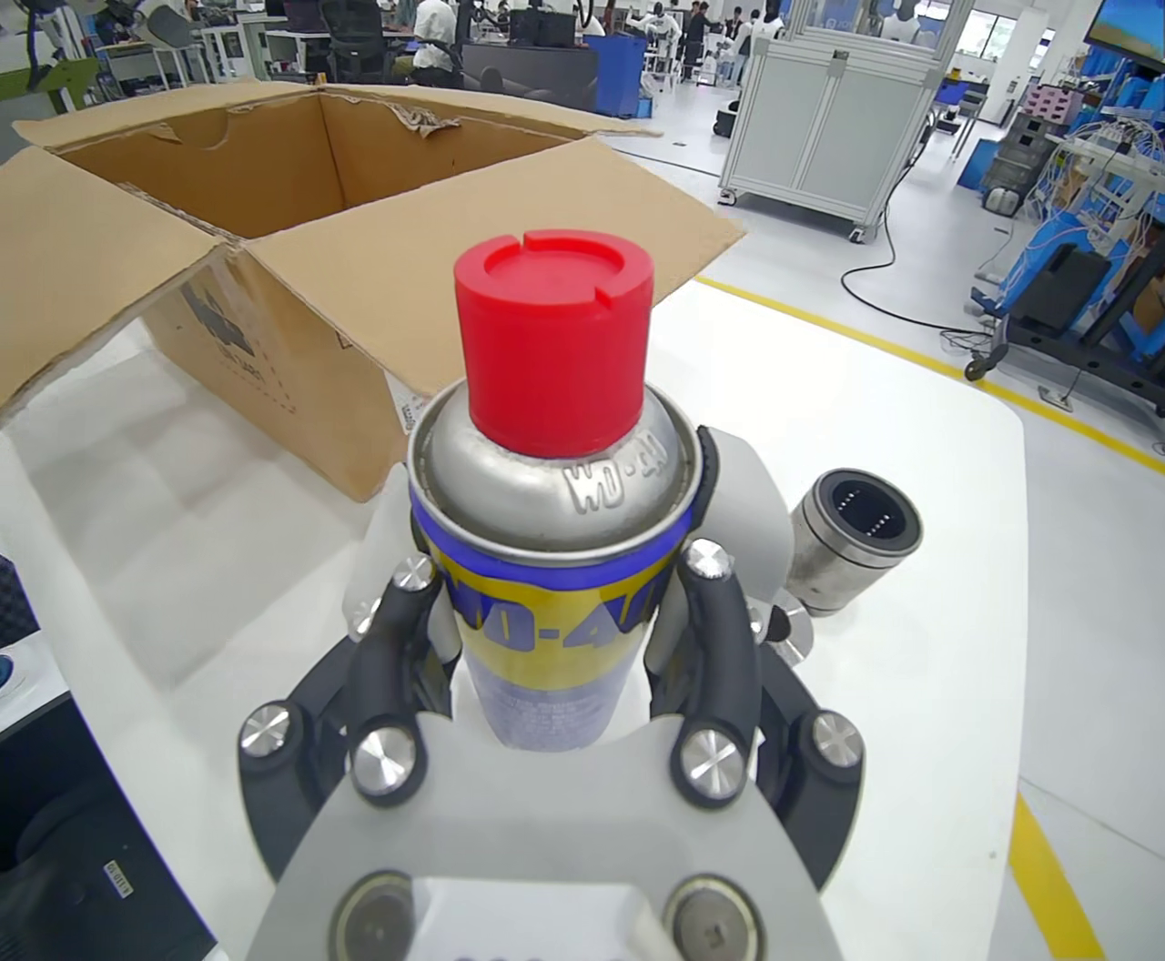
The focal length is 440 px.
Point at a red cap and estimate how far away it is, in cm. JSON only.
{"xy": [552, 341], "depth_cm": 6.4}
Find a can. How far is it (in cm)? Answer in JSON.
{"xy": [556, 547], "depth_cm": 7.7}
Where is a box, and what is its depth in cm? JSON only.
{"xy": [453, 227], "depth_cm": 18.2}
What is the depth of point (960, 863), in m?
0.160
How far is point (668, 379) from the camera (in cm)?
36.8
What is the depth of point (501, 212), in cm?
19.7
